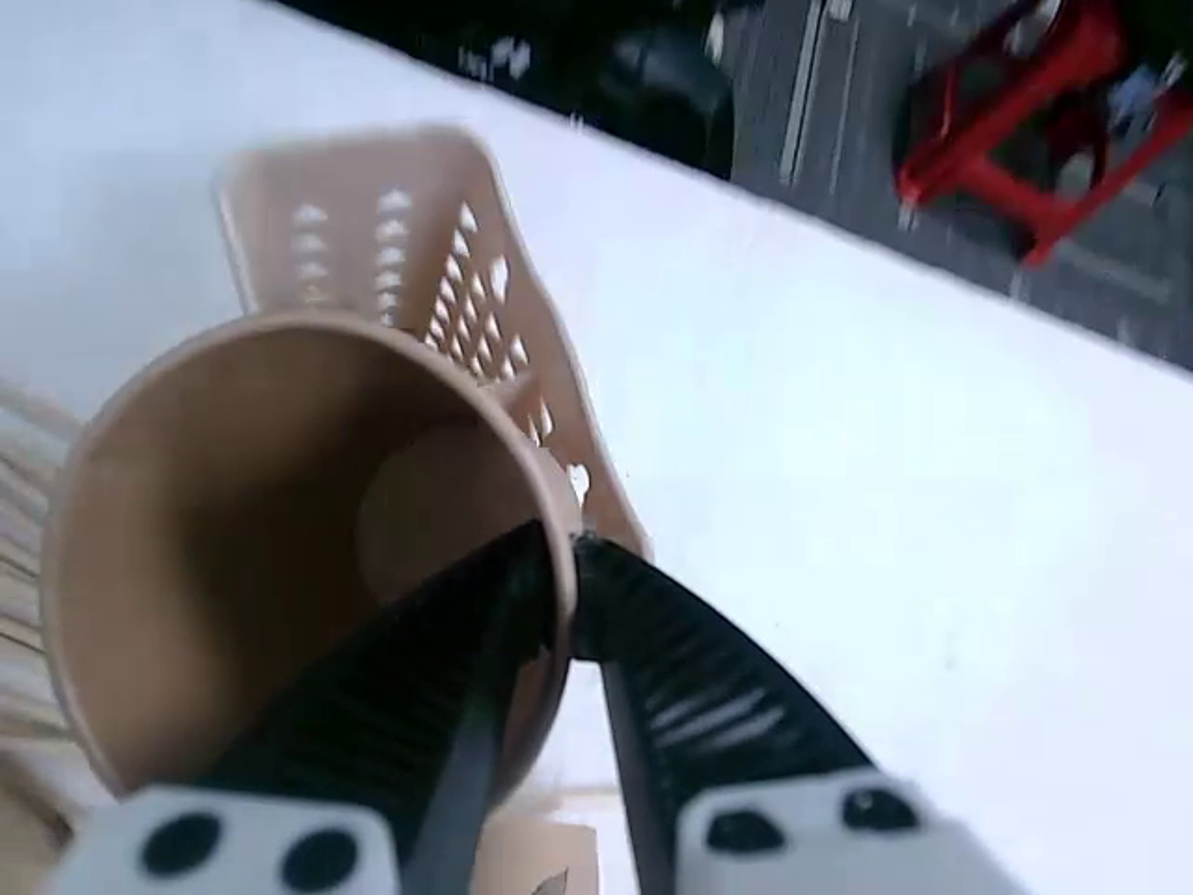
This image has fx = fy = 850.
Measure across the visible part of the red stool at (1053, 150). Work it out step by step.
Physical span ≈ 31.6 cm
Edges: (965, 51), (1101, 205)
Apparent span = sqrt((1101 - 965)^2 + (205 - 51)^2) = 205 px
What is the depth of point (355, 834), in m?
0.08
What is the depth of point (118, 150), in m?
0.37
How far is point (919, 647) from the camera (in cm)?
39.3
